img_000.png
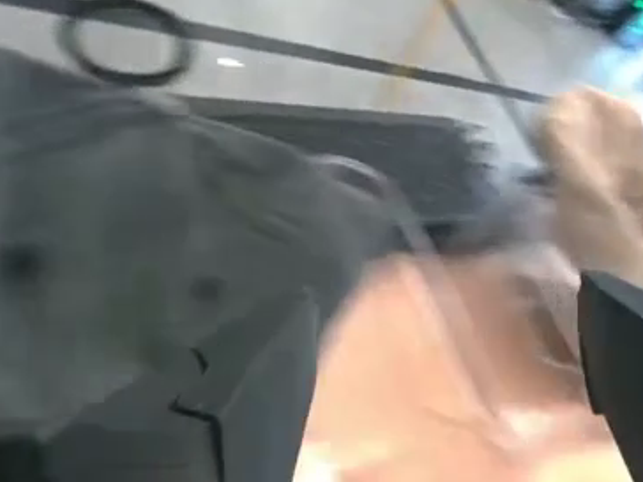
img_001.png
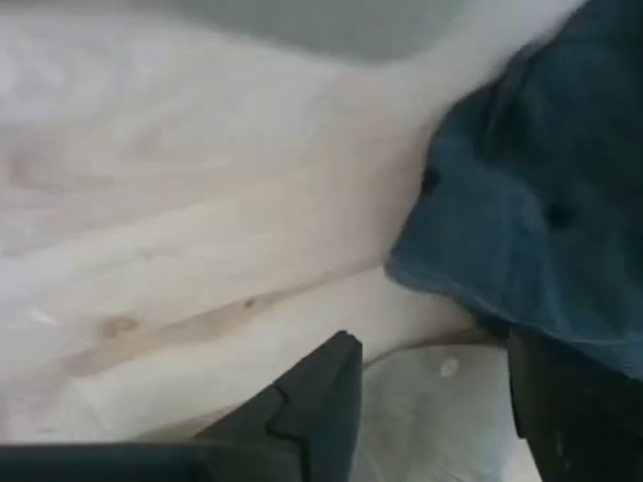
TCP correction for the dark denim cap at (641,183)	88 millimetres right, 23 millimetres up
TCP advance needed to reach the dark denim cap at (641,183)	80 millimetres
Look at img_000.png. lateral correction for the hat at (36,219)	left
